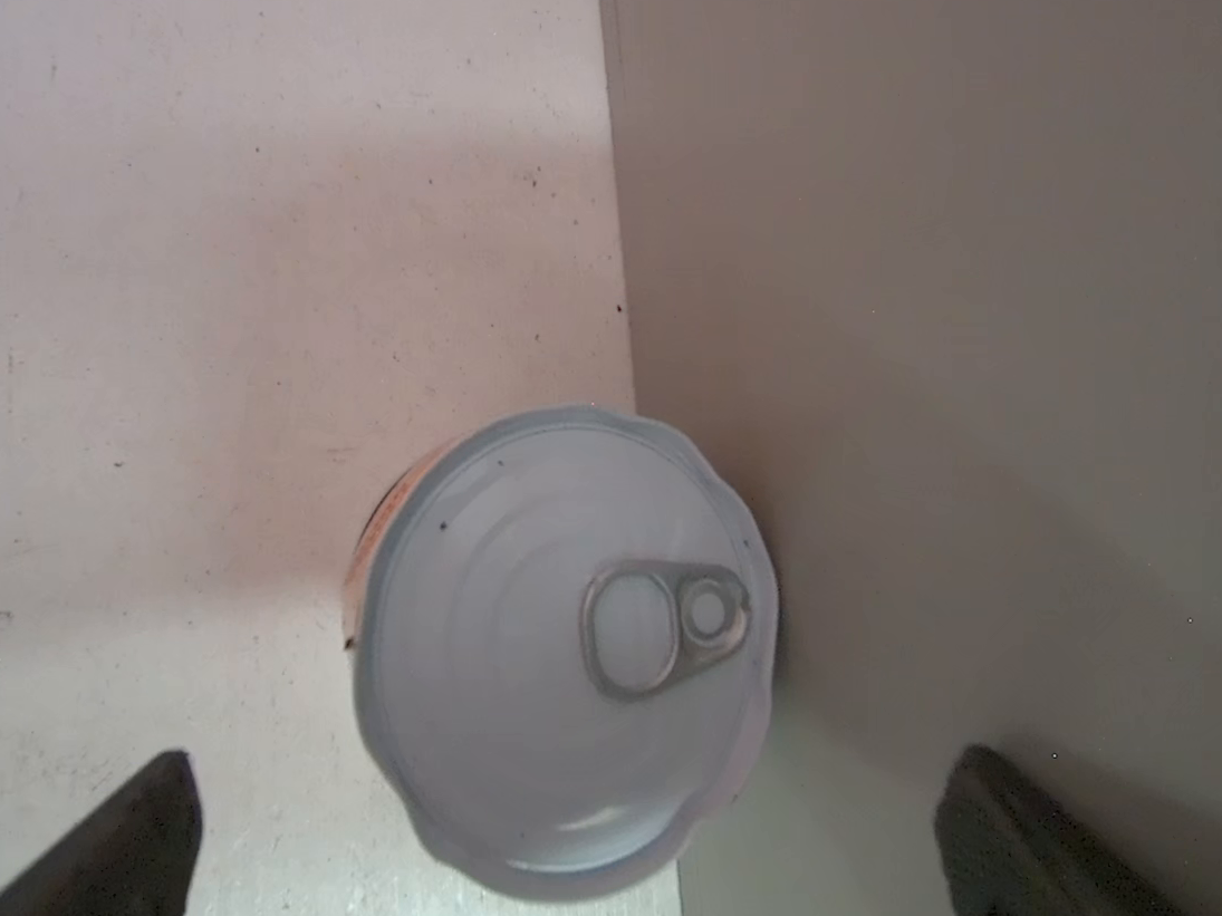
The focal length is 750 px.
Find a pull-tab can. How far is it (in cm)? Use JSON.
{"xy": [563, 605], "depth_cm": 12.6}
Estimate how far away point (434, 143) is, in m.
0.196
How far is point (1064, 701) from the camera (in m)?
0.087
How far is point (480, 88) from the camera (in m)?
0.202
